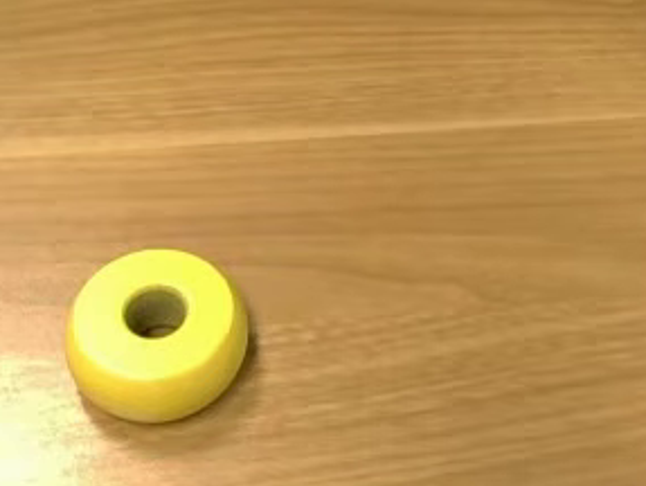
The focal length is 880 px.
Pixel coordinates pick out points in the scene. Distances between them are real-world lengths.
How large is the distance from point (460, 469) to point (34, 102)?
196mm

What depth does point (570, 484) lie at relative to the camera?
0.231 metres

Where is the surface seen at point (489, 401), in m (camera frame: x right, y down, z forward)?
(0.045, 0.042, 0.245)

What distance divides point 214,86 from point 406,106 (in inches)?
2.83

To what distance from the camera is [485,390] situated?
9.74 inches

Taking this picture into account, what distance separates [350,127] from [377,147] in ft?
0.046

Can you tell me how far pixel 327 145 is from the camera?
1.014ft

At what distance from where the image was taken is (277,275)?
0.886 feet

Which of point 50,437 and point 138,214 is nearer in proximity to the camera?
point 50,437

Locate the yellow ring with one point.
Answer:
(156, 372)

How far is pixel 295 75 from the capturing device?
334 millimetres

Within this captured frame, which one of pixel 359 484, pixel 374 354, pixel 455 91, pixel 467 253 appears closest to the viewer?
pixel 359 484

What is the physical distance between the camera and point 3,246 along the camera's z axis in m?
0.272

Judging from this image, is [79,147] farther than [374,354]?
Yes

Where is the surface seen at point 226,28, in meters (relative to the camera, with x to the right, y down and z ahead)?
(-0.039, -0.087, 0.351)

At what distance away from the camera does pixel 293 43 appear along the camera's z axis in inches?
13.64

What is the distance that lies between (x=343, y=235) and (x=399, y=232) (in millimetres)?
18

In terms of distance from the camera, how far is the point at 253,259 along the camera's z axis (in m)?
0.274
